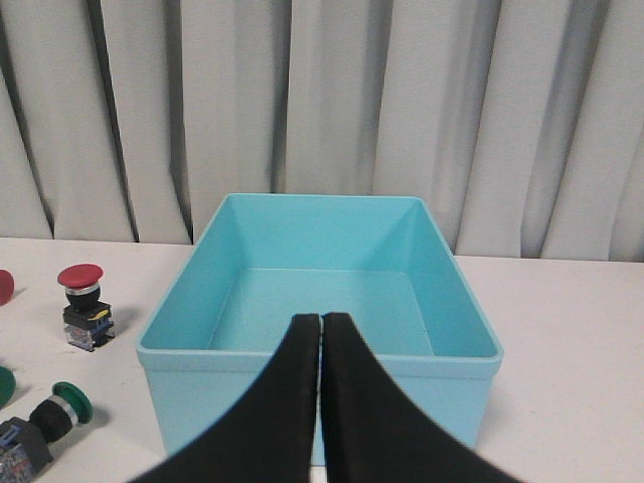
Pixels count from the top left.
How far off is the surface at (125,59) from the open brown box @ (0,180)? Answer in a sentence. I can't see the open brown box here.
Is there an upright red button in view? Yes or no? Yes.
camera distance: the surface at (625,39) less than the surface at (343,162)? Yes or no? Yes.
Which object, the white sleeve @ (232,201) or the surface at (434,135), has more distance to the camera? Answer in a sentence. I can't spot any white sleeve.
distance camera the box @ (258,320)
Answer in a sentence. The range from the camera to the box @ (258,320) is 511 mm.
